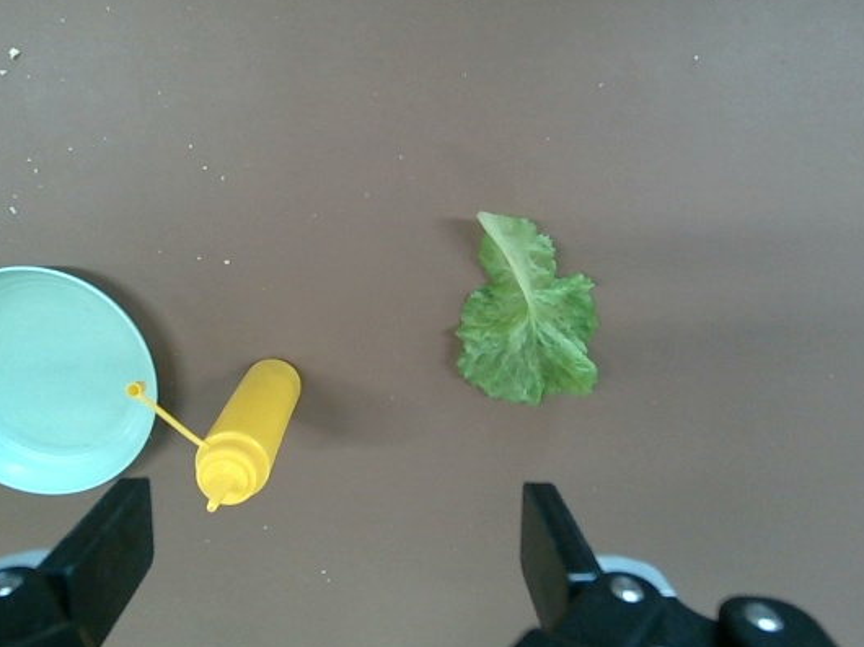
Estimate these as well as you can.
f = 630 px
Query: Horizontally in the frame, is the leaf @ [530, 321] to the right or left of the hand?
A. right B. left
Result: A
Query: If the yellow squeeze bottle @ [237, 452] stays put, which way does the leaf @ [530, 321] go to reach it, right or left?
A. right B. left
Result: B
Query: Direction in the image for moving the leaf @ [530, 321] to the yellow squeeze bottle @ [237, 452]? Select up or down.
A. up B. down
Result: B
